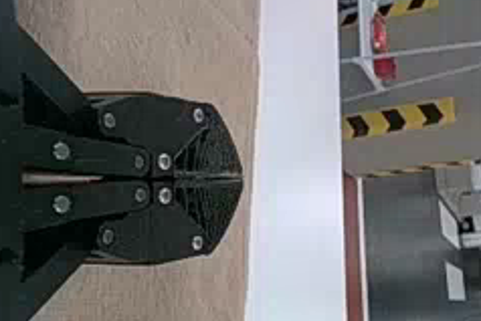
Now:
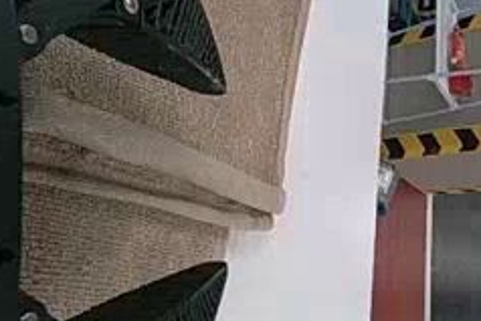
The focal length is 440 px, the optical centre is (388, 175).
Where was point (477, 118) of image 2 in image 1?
[402, 99]
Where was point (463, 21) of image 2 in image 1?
[383, 8]
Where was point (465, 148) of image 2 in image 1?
[392, 128]
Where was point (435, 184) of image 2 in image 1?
[364, 167]
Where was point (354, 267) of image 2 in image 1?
[330, 173]
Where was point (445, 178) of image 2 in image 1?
[374, 160]
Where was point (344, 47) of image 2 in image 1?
out of view
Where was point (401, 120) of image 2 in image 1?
hidden
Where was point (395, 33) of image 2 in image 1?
hidden
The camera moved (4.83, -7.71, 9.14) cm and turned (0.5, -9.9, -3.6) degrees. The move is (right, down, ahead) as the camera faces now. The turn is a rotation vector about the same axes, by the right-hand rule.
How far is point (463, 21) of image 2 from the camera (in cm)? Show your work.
Same point in image 1: (383, 8)
Lens distortion: small
Corrected for the turn = (383, 8) rotated by (-0.5, 9.9, 3.6) degrees = (470, 12)
Parallax in y = 12 − 21 = -9 px, too small to triangulate
Depth ≈ 225.4 cm
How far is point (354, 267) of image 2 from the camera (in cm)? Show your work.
Same point in image 1: (330, 173)
Lens distortion: small
Corrected for the turn = (330, 173) rotated by (-0.5, 9.9, 3.6) degrees = (406, 176)
Parallax in y = 176 − 267 = -91 px
Pixels from centre = 176 − 175 = 1 px
Depth = (focal length × move down − pixels from centre × move ahead) / parallax = (440 × (-7.71) − 1 × 9.14) / (-91) = (-3392.4 − 9.14) / (-91) = -3401.54 / (-91) = 37.4 cm
